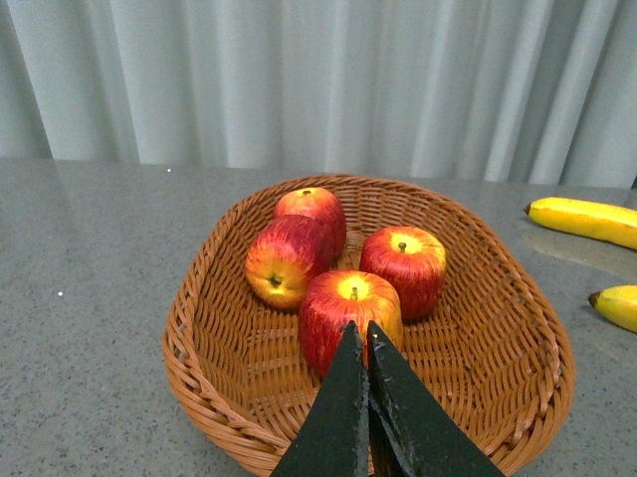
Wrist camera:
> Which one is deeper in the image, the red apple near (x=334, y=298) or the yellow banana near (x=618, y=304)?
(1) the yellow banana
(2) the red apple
1
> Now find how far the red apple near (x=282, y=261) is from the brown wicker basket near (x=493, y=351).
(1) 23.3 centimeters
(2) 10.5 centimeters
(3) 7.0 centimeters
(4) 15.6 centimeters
4
